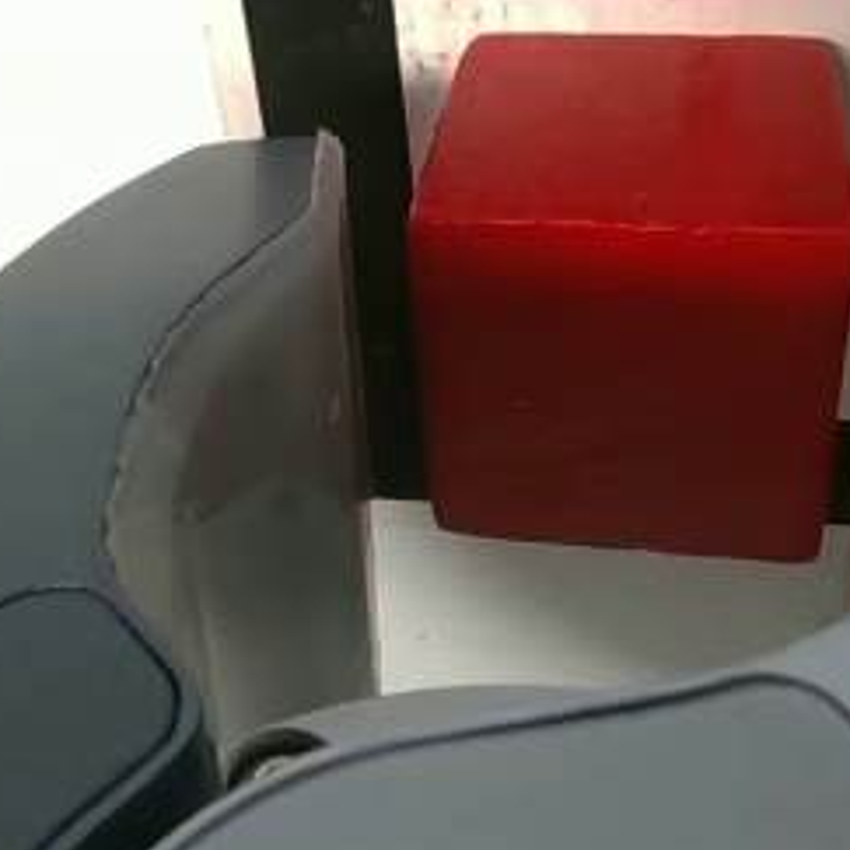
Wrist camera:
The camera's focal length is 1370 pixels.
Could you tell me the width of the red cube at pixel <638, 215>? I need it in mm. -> Approx. 38 mm.
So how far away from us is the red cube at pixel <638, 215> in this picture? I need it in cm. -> Approx. 12.2 cm.
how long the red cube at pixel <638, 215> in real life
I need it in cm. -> Approx. 5.5 cm.
